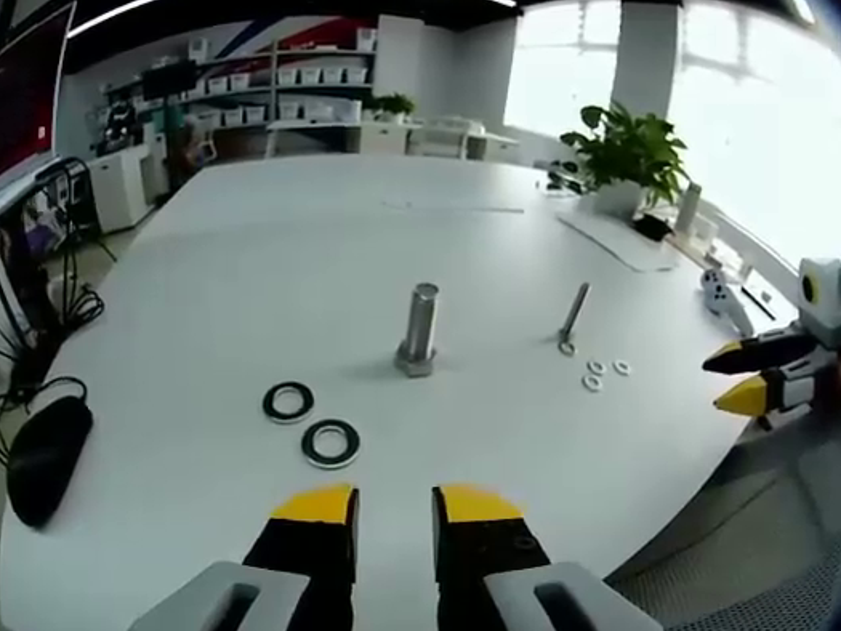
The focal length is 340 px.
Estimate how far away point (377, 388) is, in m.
0.24
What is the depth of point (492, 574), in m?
0.06
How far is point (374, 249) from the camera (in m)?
0.42
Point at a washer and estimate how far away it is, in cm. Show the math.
Position in the image: (332, 425)
Edges: (301, 445), (359, 445)
Size in the image = 359 - 301 = 58 px
True size ≈ 3.6 cm
Distance = focal length × true size / size in the image = 340 × 3.6 / 58 = 21.1 cm
